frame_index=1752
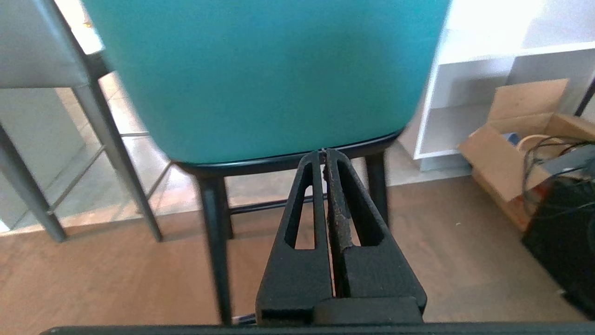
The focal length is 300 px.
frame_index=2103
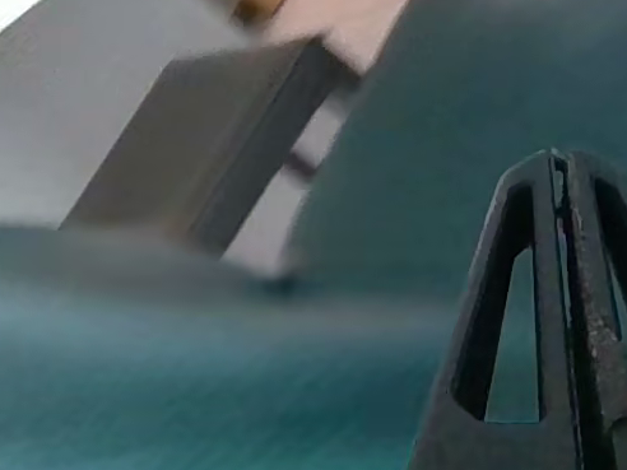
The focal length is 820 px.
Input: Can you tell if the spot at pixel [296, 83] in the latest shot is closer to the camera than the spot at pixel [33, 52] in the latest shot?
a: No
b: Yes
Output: b
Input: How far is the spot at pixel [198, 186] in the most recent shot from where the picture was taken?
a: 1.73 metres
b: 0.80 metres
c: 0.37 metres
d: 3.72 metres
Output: b
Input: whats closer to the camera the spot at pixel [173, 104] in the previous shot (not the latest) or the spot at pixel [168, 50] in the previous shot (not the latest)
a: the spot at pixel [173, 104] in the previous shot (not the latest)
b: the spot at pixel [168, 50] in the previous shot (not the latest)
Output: b
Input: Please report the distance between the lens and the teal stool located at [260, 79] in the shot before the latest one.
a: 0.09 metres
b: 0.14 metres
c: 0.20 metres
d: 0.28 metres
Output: d
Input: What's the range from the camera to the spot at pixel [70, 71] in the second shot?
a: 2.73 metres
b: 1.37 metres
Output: b
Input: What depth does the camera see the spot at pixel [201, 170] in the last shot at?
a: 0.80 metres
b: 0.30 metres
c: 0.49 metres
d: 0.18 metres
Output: a
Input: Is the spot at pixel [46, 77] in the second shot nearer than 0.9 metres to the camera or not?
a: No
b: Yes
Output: a
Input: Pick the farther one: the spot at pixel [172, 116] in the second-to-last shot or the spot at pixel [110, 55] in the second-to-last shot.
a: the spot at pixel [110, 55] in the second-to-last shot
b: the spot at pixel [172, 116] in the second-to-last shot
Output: b
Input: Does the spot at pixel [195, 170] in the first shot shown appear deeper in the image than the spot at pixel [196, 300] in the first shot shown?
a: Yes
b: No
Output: b
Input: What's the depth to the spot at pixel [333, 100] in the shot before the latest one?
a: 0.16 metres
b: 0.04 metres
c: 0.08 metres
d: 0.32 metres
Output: d
